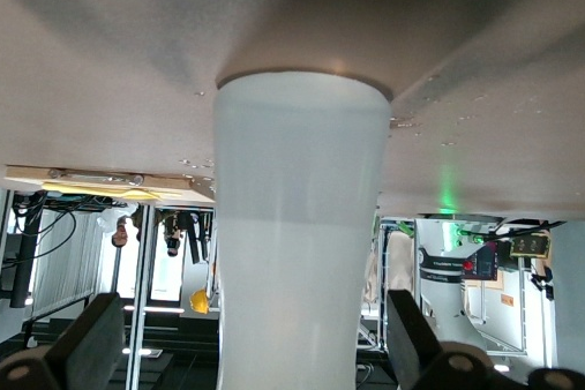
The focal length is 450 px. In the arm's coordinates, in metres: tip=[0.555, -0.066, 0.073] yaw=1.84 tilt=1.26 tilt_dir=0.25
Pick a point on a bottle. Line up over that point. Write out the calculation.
Bottle: at (300, 237)
Spot straight below the gripper: (272, 90)
Error right in the picture ≈ 0.013 m
Error up in the picture ≈ 0.026 m (as if seen from straight overhead; perspective puts the point's pixel below the landing spot)
Picture right, in the arm's axes = (cos(yaw), sin(yaw)) = (cos(1.84), sin(1.84)) = (-0.266, 0.964)
Picture up, in the arm's axes = (-sin(yaw), cos(yaw)) = (-0.964, -0.266)
Move = error right * picture right + error up * picture up = 0.013 * (-0.266, 0.964) + 0.026 * (-0.964, -0.266) = (-0.029, 0.006) m
New position = tip + move = (0.555, -0.066) + (-0.029, 0.006) = (0.526, -0.060) m
Length of the move = sqrt((-0.029)^2 + 0.006^2) = 0.030 m
Already lined up (within 0.02 m)? 0.030 >= 0.02, so no
